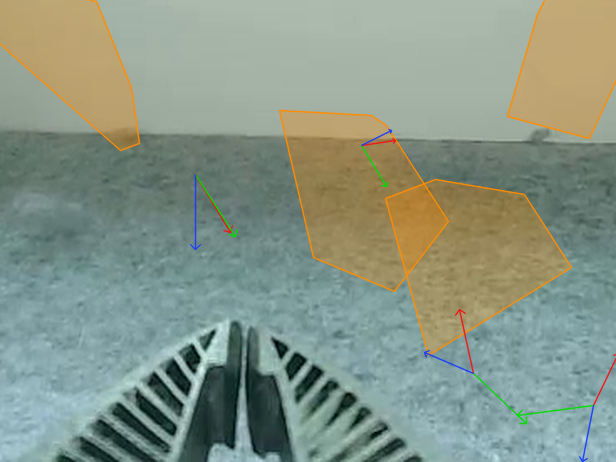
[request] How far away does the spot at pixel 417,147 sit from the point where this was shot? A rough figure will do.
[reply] approx. 46 centimetres
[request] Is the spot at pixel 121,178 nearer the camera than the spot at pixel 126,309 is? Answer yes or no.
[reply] no
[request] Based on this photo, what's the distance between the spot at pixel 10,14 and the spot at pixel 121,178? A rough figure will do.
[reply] approx. 14 centimetres
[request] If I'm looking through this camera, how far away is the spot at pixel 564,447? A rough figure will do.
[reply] approx. 27 centimetres
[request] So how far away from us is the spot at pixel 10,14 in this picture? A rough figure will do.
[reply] approx. 49 centimetres
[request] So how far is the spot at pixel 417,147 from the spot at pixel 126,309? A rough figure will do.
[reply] approx. 20 centimetres
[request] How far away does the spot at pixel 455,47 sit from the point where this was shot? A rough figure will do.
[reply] approx. 43 centimetres
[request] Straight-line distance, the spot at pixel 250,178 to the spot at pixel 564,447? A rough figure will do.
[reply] approx. 24 centimetres
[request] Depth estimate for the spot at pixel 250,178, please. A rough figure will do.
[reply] approx. 45 centimetres
